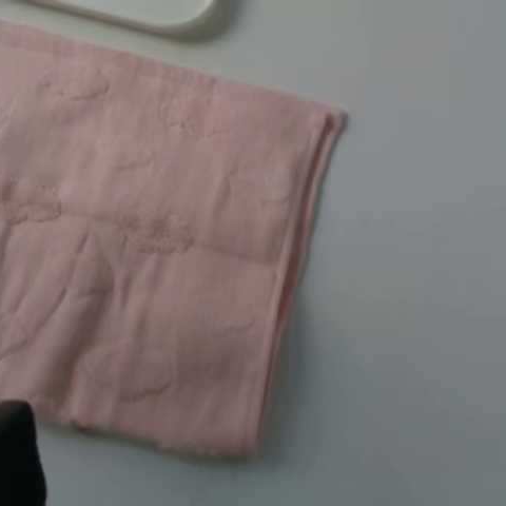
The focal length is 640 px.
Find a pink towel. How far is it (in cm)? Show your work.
Location: (117, 242)
Opposite edges: (57, 421), (152, 61)
Apparent size = sqrt((152 - 57)^2 + (421 - 61)^2) = 372 px
Real size ≈ 23.3 cm
Depth = focal length * real size / apparent size = 640 * 23.3 / 372 = 40.1 cm
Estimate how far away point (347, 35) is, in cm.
44.1
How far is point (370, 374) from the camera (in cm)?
37.5
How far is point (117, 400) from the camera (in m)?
0.36
